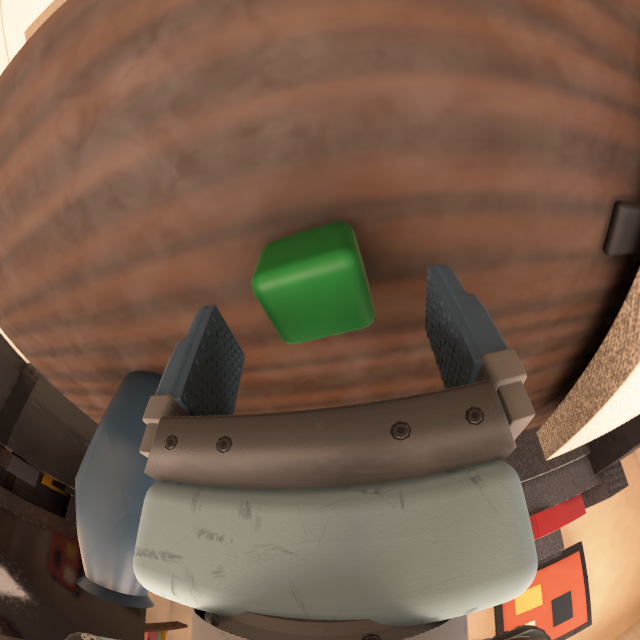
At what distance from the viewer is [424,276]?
0.585ft

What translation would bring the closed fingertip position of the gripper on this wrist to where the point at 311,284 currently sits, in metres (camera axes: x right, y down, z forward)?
(-0.006, -0.014, -0.003)

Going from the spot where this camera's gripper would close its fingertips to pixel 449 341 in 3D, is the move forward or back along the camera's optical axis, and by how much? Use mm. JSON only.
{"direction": "back", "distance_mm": 34}

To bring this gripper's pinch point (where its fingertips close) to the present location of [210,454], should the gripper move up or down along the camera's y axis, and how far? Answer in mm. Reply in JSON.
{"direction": "down", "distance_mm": 36}

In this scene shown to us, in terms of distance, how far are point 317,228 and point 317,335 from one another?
0.057 metres

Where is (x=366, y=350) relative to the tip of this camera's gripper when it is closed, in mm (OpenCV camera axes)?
(35, 26, 96)

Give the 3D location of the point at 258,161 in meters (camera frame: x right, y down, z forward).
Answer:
(-0.032, -0.082, 0.129)

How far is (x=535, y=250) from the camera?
159mm

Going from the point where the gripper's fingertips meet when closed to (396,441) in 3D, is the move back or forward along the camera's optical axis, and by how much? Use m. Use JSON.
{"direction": "back", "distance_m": 0.075}

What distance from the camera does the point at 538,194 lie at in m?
0.131

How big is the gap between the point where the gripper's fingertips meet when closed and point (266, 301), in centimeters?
2.9

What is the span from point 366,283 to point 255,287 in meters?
0.053

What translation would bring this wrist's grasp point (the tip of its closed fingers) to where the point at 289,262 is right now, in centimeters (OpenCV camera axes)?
(-1.6, -2.5, -0.2)

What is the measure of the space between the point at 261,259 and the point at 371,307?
2.43 inches

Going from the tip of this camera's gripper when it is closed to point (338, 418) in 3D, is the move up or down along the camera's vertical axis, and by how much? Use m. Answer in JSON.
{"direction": "down", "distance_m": 0.025}

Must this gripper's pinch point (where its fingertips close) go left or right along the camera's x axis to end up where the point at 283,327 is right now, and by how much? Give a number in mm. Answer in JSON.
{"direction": "left", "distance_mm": 21}

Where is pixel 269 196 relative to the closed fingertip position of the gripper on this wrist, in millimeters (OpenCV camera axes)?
(-30, -65, 12)

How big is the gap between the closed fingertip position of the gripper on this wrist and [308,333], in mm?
22

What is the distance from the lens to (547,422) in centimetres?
28.9

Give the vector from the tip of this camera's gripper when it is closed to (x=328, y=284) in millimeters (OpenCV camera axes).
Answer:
(2, -14, -3)
